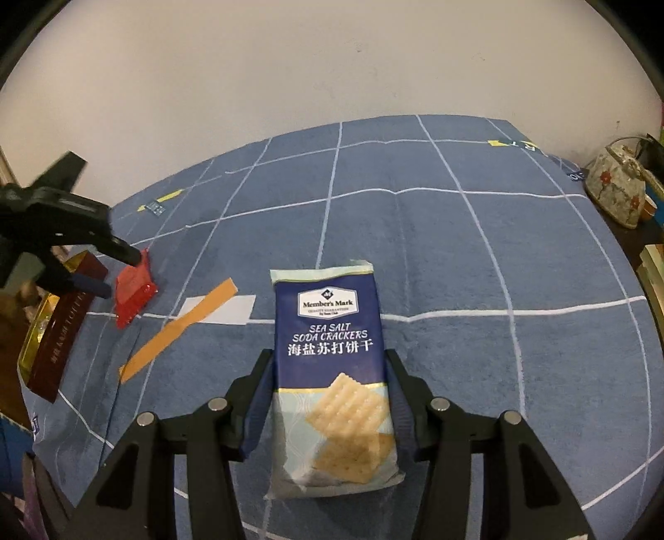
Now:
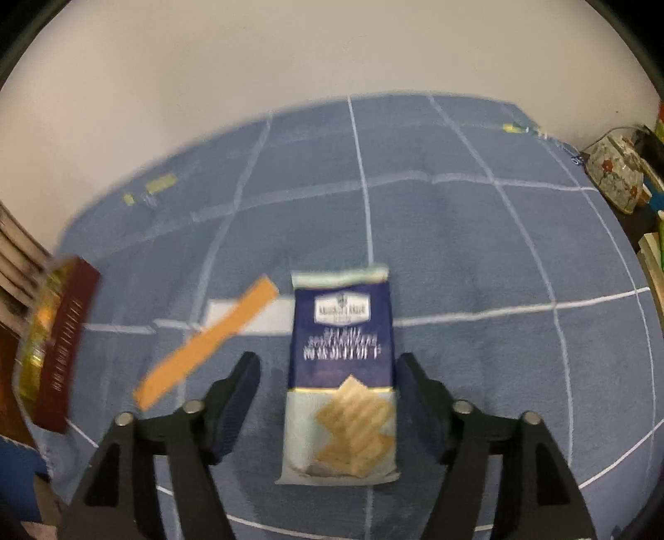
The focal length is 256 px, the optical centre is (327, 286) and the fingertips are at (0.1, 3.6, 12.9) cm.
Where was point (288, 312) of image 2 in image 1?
[246, 309]
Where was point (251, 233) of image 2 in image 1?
[229, 238]
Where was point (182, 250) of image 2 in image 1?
[174, 251]
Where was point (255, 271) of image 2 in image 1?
[225, 272]
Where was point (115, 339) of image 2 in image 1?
[109, 323]
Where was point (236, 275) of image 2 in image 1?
[210, 274]
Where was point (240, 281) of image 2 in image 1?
[212, 280]
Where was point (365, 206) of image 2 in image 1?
[325, 214]
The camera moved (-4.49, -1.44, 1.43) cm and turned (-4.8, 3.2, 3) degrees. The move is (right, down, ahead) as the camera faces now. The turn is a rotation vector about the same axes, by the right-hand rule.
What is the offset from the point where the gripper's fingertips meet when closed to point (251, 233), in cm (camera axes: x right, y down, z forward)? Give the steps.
Same point in image 1: (229, 238)
Lens distortion: too large to triangulate
Estimated depth ≈ 20.3 cm
Right of the camera ≈ -6.3 cm
Down from the camera ≈ -4.5 cm
From the fingertips = (right, down, depth) - fingertips = (-6.3, -4.5, 20.3) - (0.1, 3.6, 12.9) = (-6.4, -8.1, 7.4) cm
Between the fingers? no
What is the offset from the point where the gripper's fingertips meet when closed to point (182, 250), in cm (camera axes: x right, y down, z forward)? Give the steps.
Same point in image 1: (174, 251)
Lens distortion: too large to triangulate
Estimated depth ≈ 21.6 cm
Right of the camera ≈ -13.9 cm
Down from the camera ≈ -3.5 cm
From the fingertips = (right, down, depth) - fingertips = (-13.9, -3.5, 21.6) - (0.1, 3.6, 12.9) = (-14.0, -7.1, 8.7) cm
Between the fingers? no
